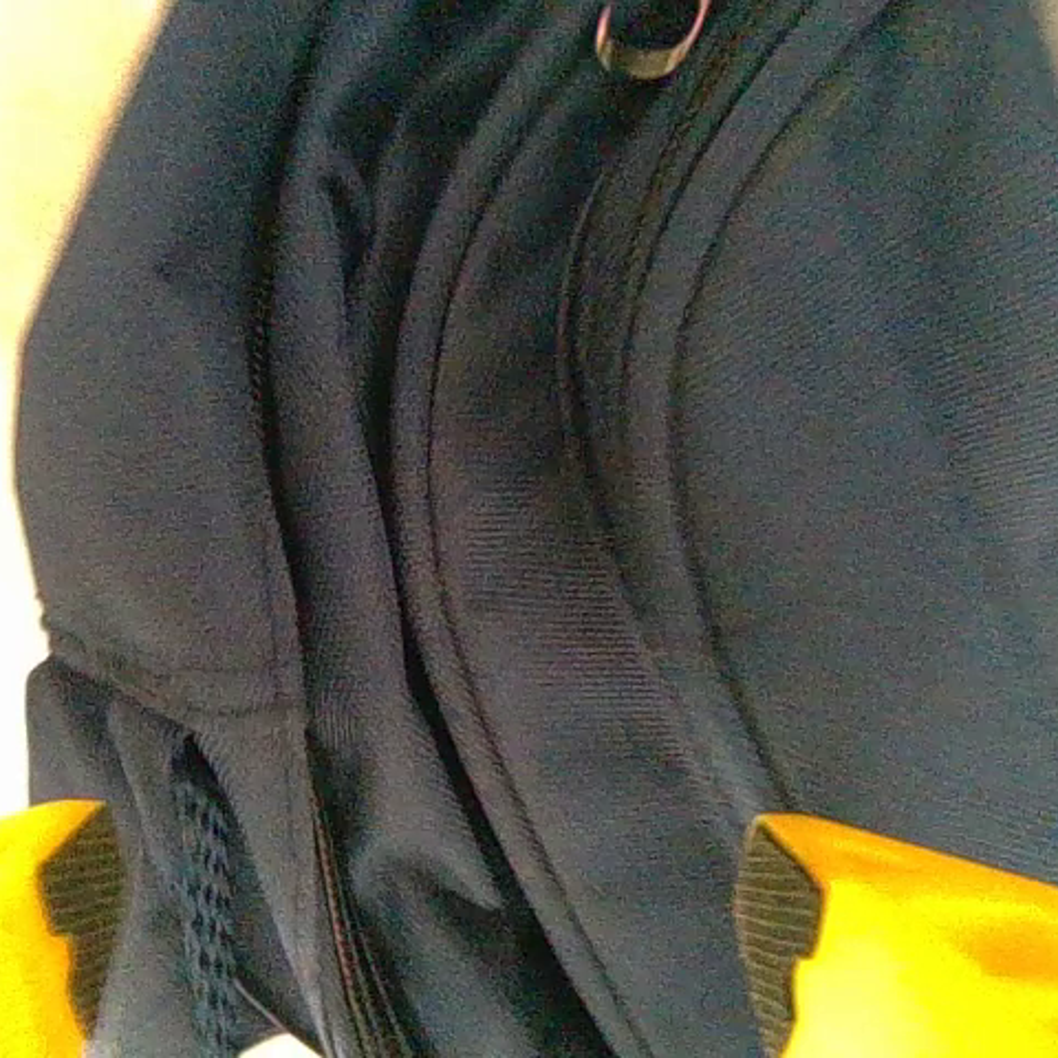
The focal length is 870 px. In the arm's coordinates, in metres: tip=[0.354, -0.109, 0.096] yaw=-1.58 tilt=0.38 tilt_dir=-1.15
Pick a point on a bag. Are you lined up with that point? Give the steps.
Bag: at (563, 463)
Going straight down, the gripper lands at: (319, 654)
Error right in the picture: about 0.043 m
Error up in the picture: about 0.028 m
Picture right, in the arm's axes = (cos(yaw), sin(yaw)) = (cos(-1.58), sin(-1.58)) = (-0.009, -1.000)
Picture up, in the arm's axes = (-sin(yaw), cos(yaw)) = (1.000, -0.009)
Move = error right * picture right + error up * picture up = 0.043 * (-0.009, -1.000) + 0.028 * (1.000, -0.009) = (0.028, -0.043) m
Target = tip + move = (0.354, -0.109) + (0.028, -0.043) = (0.382, -0.152) m
Length of the move = sqrt(0.028^2 + (-0.043)^2) = 0.051 m
Lined up (within 0.02 m)? 0.051 >= 0.02, so no
